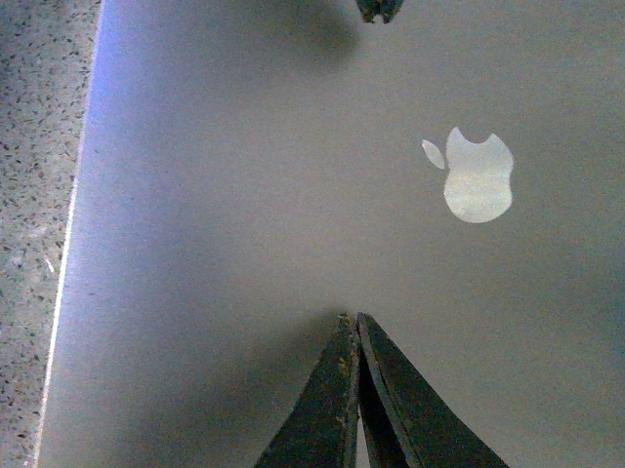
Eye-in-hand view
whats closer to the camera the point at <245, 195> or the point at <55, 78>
point at <245, 195>
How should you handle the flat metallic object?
Gently, by its edges, without scratching it
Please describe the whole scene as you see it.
A smooth silver-grey panel with a shiny apple-shaped logo fills most of the view. It rests on a pale, speckled surface visible along the left side. Dark pointed gripper parts reach in from the bottom, and another small dark tip shows at the top.
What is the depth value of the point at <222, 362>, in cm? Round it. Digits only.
9
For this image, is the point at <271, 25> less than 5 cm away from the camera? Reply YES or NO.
NO
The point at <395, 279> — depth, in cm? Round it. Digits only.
11
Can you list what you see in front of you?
Silver Apple device, speckled surface, dark gripper parts
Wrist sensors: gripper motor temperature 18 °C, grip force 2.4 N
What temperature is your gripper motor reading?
My gripper motor is reading 18 °C.
